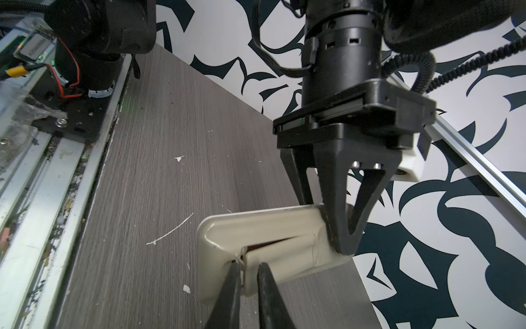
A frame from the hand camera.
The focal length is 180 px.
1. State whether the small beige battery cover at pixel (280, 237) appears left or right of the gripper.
right
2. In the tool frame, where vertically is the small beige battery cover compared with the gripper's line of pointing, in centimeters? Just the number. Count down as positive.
-0.6
